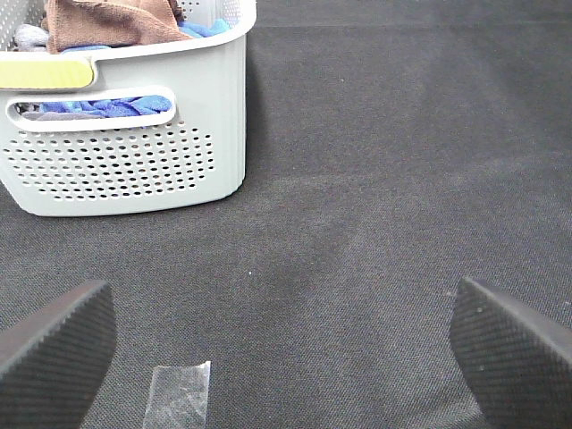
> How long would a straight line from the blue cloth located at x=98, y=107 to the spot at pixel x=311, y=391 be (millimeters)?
309 mm
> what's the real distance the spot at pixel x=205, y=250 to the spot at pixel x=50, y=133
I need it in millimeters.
160 mm
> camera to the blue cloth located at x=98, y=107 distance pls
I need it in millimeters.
413 mm
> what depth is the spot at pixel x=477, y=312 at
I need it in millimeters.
108 mm
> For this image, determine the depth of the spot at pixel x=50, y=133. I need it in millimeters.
345 mm
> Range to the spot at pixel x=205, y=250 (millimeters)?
410 mm
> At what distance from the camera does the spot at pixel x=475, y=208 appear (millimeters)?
451 mm
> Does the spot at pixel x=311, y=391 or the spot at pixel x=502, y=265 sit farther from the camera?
the spot at pixel x=502, y=265
